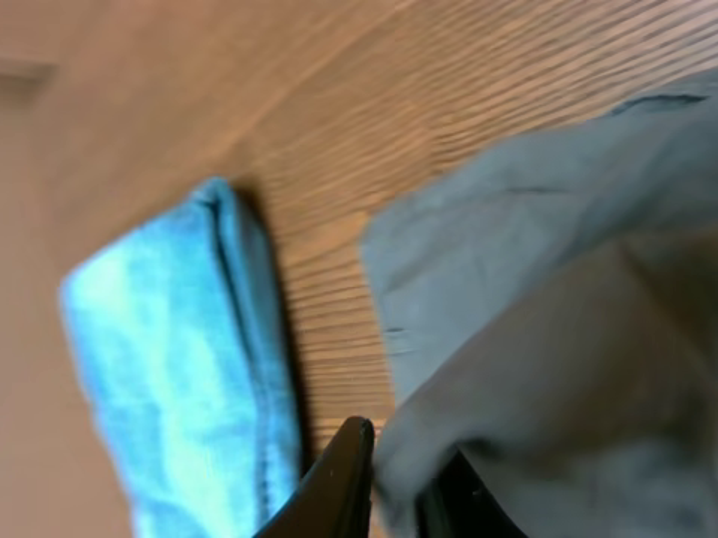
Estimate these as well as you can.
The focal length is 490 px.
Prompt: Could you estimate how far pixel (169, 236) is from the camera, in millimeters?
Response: 338 millimetres

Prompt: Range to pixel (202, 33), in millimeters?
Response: 354 millimetres

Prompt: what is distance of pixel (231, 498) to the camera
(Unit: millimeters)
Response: 334 millimetres

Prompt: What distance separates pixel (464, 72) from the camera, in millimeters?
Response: 224 millimetres

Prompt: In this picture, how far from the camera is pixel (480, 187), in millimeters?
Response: 225 millimetres

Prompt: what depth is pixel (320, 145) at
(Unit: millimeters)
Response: 292 millimetres

